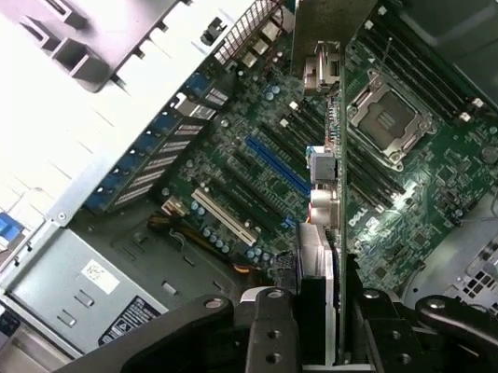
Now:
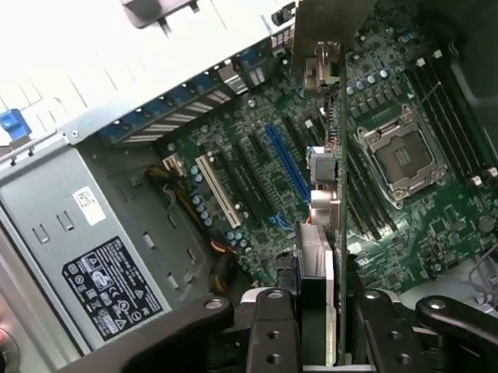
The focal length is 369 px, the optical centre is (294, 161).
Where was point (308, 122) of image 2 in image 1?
[283, 121]
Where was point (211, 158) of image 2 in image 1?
[206, 189]
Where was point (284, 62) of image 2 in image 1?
[240, 73]
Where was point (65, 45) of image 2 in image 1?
[35, 133]
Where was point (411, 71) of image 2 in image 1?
[364, 36]
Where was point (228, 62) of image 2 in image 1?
[180, 95]
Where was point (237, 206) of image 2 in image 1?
[247, 224]
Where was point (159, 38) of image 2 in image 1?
[117, 95]
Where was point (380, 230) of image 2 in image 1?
[390, 198]
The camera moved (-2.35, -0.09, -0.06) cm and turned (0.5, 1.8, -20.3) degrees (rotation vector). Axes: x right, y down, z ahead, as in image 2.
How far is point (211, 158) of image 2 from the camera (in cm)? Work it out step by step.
In image 1: (206, 189)
Lens distortion: small
Corrected for the turn = (206, 189) rotated by (-0.5, -1.8, 20.3) degrees = (189, 158)
Shift in x = 189 - 211 = -22 px
Pixels from centre = 189 - 294 = -105 px
Depth = (focal length * move right - pixels from centre * move ahead) / shift = (369 * (-2.35) - (-105) * (-0.06)) / (-22) = (-867.15 - 6.3) / (-22) = -873.45 / (-22) = 39.7 cm
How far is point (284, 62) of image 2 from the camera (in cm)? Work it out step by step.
In image 1: (240, 73)
Lens distortion: small
Corrected for the turn = (240, 73) rotated by (-0.5, -1.8, 20.3) degrees = (262, 61)
Shift in x = 262 - 284 = -22 px
Pixels from centre = 262 - 294 = -32 px
Depth = (focal length * move right - pixels from centre * move ahead) / shift = (369 * (-2.35) - (-32) * (-0.06)) / (-22) = (-867.15 - 1.92) / (-22) = -869.07 / (-22) = 39.5 cm
